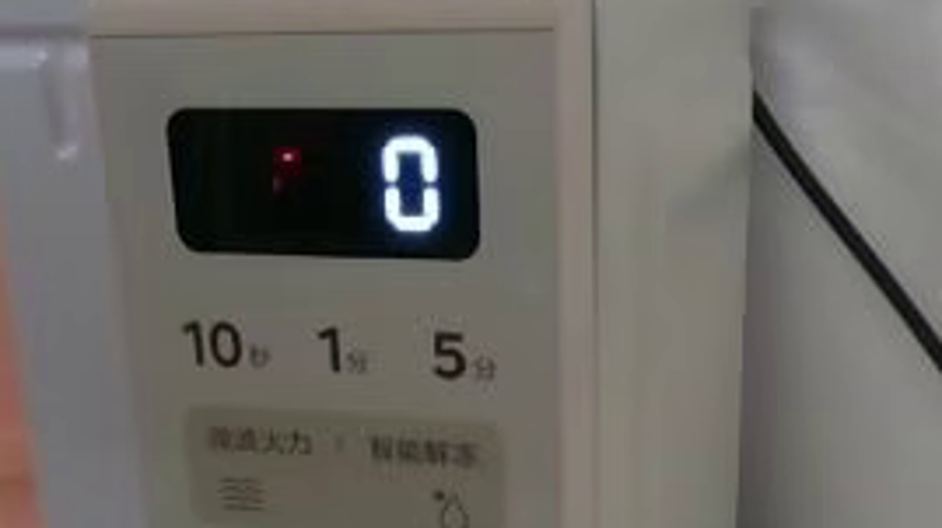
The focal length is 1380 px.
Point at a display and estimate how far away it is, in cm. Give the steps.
Pixel: (299, 183)
Endpoints: (323, 110), (323, 253)
Size in pixels = 253 - 110 = 143 px
Physical size: about 2.3 cm
Depth = focal length * physical size / size in pixels = 1380 * 2.3 / 143 = 22.2 cm
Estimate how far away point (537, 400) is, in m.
0.23
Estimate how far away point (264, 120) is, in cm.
22.1
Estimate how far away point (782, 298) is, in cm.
51.4
